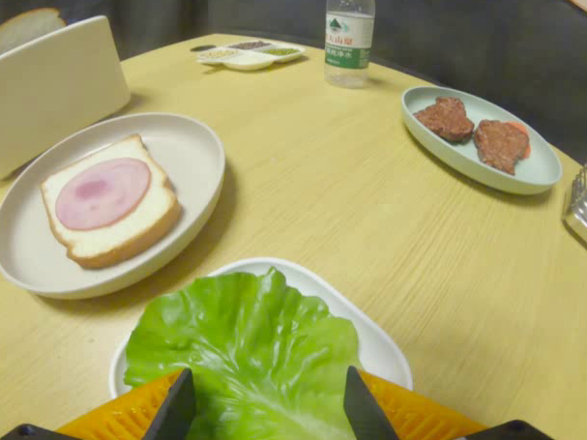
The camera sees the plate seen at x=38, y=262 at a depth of 18.4 centimeters.
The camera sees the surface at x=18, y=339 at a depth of 15.1 centimeters.
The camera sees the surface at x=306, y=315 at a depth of 16.6 centimeters.
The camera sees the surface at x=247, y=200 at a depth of 25.7 centimeters.
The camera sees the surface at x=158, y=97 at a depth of 39.9 centimeters.
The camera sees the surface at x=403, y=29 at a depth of 50.4 centimeters.
